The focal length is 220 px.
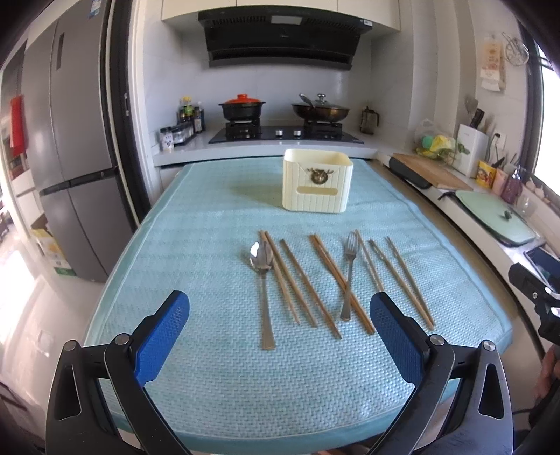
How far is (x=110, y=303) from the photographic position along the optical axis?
27.4 centimetres

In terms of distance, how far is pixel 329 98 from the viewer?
47.47 inches

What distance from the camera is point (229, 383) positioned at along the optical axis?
0.20 m

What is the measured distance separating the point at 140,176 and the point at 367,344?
3.139 feet

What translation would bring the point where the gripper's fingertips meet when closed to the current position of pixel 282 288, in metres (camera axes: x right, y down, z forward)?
(0.007, 0.052, 0.195)

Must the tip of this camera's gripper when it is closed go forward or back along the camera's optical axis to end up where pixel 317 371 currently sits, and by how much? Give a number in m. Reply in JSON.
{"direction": "forward", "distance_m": 0.086}

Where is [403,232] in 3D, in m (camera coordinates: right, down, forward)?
(0.299, 0.001, 0.454)

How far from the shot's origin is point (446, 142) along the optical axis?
70.4cm

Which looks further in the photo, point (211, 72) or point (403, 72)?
point (211, 72)

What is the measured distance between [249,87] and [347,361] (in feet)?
4.67

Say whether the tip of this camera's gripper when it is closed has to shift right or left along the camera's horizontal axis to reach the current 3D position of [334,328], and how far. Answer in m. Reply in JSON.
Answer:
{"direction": "right", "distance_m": 0.075}

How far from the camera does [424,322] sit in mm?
258

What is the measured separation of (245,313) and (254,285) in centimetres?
5.4

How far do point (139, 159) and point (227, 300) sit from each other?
2.496 ft

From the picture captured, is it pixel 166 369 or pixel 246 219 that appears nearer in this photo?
pixel 166 369

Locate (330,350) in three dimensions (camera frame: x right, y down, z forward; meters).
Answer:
(0.066, 0.150, 0.238)

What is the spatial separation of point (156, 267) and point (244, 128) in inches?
34.45

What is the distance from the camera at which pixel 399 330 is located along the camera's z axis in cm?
7.4

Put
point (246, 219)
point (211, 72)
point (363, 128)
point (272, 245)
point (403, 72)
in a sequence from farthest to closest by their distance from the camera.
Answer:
point (363, 128) → point (211, 72) → point (403, 72) → point (246, 219) → point (272, 245)

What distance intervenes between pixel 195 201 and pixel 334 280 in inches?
16.74

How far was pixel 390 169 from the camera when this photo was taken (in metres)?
0.81

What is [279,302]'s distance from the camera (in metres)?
0.31

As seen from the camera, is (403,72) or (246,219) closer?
(246,219)

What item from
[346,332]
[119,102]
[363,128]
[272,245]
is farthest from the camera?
[363,128]

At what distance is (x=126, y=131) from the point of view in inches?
25.08

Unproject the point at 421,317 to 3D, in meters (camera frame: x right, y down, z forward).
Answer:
(0.225, 0.135, 0.267)

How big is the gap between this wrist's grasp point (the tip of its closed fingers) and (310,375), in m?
0.16
